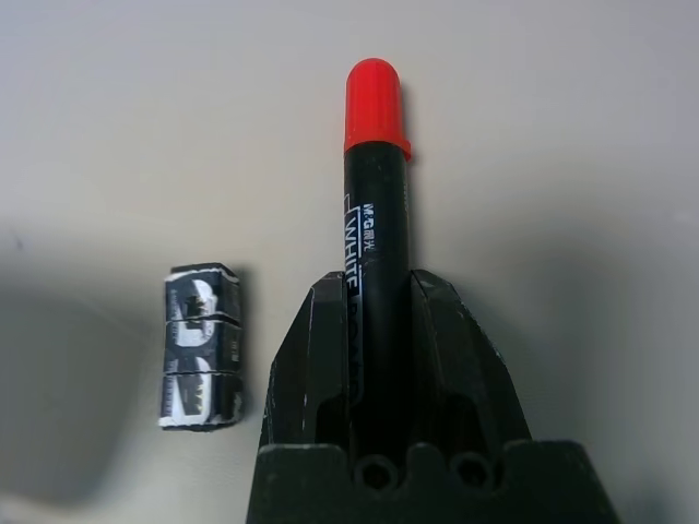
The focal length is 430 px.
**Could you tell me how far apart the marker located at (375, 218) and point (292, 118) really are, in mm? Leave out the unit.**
51

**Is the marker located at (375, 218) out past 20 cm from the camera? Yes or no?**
No.

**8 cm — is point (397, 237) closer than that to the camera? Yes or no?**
No.

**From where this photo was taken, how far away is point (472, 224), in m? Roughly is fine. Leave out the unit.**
0.12

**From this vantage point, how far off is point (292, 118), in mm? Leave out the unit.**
139

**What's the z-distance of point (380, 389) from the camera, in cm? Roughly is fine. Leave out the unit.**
10

